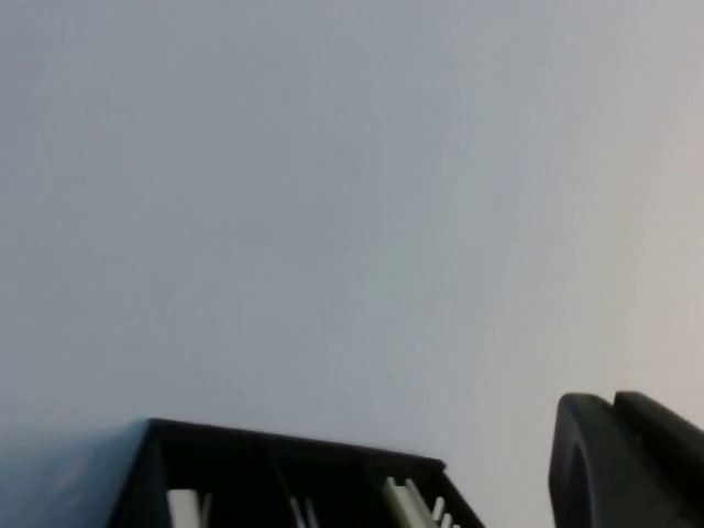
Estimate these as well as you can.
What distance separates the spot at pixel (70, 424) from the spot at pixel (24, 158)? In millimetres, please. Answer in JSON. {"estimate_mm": 176}
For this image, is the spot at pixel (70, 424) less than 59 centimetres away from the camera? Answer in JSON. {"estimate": true}
